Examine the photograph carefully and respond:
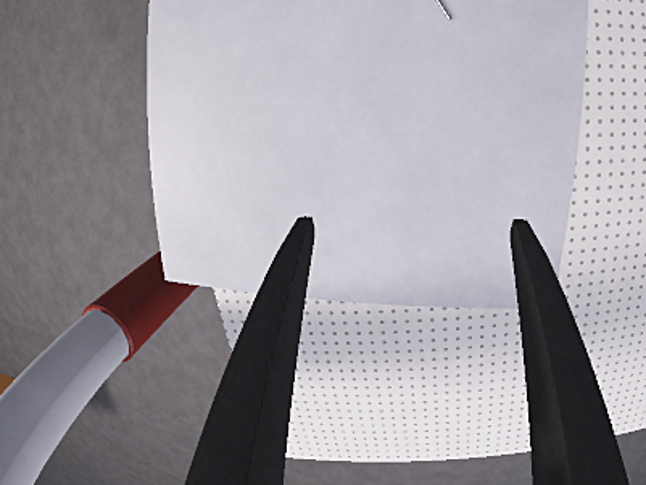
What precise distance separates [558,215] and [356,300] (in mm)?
223

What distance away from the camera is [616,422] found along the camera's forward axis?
0.450 meters

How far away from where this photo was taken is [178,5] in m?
0.366

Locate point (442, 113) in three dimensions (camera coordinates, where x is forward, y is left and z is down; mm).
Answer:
(354, -105, -115)

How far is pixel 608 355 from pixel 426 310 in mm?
236

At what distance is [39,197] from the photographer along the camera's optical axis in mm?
1404

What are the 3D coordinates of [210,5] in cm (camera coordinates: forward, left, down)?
(36.0, 12.0, -22.3)

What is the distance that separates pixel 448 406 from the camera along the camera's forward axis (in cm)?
47.8

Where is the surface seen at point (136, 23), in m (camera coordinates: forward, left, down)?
(1.083, 0.595, -0.624)

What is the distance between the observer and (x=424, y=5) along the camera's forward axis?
1.054 feet

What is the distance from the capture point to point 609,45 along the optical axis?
0.965ft

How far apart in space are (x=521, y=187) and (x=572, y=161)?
2.25 inches

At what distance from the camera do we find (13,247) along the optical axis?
1546 millimetres

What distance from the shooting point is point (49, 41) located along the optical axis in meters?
1.168

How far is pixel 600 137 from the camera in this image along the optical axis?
329 millimetres

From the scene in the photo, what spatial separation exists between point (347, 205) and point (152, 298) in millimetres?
342
